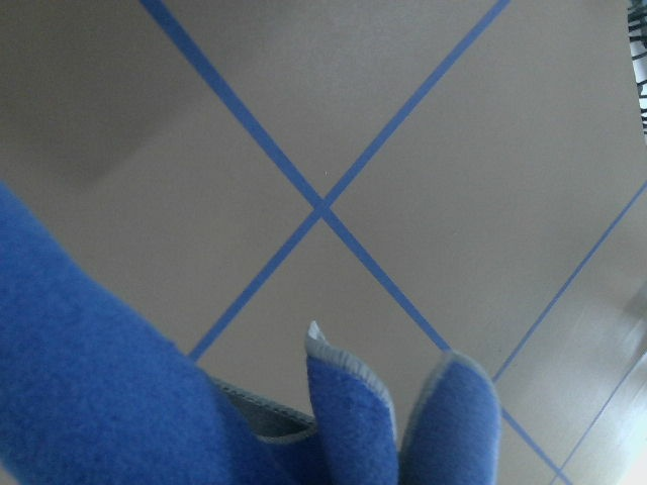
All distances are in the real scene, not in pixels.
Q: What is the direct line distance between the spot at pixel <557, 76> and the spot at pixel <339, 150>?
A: It comes to 27.5 centimeters.
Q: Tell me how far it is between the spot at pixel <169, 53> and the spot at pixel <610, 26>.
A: That's roughly 47.6 centimeters.
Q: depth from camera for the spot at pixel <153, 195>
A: The spot at pixel <153, 195> sits about 30.7 centimeters away.
